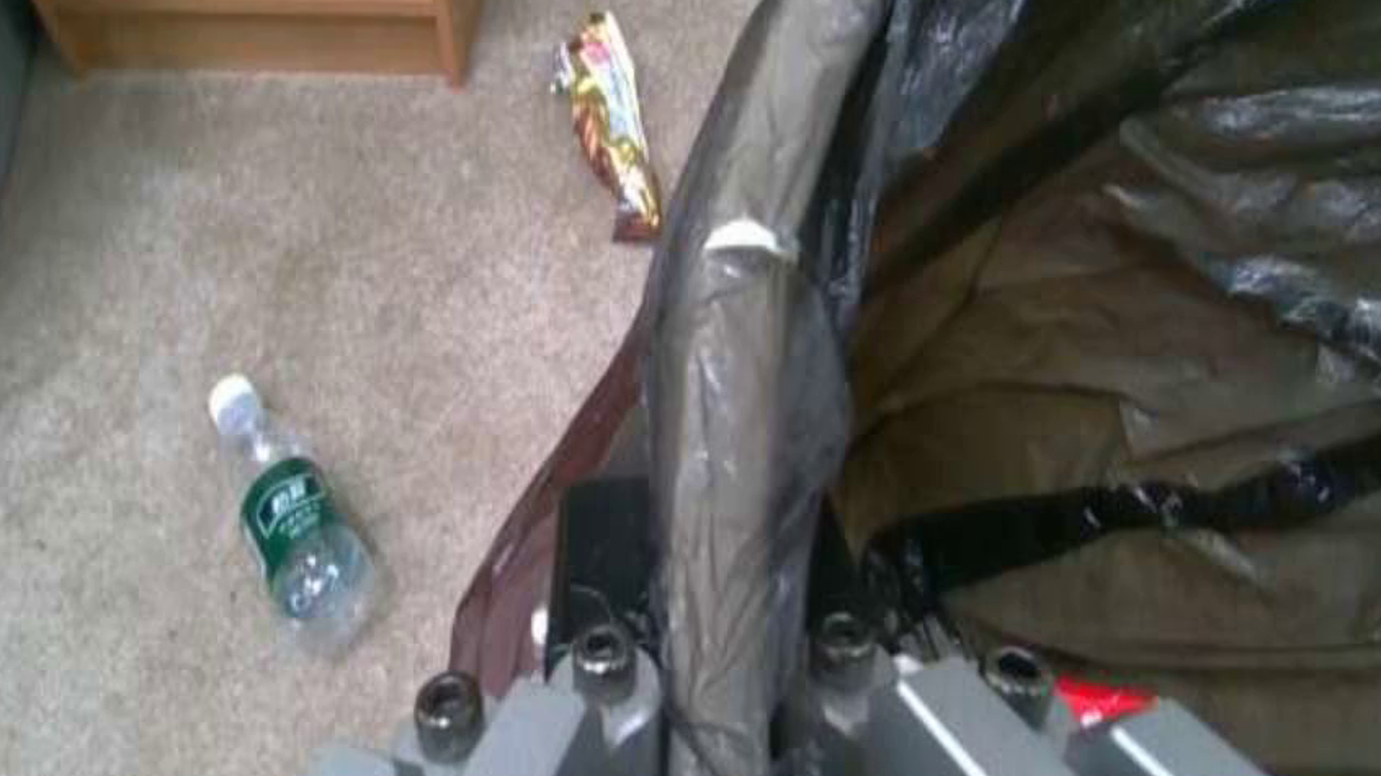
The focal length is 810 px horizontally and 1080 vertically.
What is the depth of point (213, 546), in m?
0.598
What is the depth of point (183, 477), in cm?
62.4
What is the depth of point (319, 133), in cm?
77.0
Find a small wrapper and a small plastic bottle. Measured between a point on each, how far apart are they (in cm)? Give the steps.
Small wrapper: at (595, 75), depth ≈ 74.0 cm
Small plastic bottle: at (312, 557), depth ≈ 52.7 cm
Difference in the image plane ≈ 35.9 cm
Depth difference = 74.0 - 52.7 = 21.3 cm
Total distance = √(difference in the image plane² + depth difference²) = √(35.9² + 21.3²) = 41.7 cm
